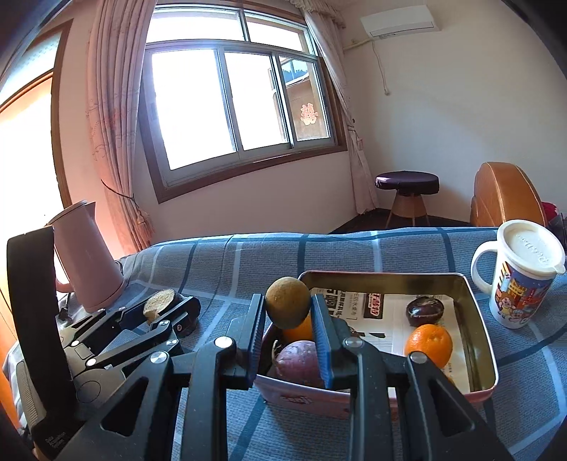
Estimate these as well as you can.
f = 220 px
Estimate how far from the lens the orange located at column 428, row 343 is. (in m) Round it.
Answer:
I'd estimate 0.14 metres.
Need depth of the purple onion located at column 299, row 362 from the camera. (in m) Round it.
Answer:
Somewhere near 0.15 metres.
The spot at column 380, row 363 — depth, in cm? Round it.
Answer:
6 centimetres.
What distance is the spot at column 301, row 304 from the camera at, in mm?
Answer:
Approximately 113 millimetres.
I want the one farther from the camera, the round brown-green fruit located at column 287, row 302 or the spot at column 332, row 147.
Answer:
the spot at column 332, row 147
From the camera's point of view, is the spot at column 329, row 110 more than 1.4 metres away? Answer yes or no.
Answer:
yes
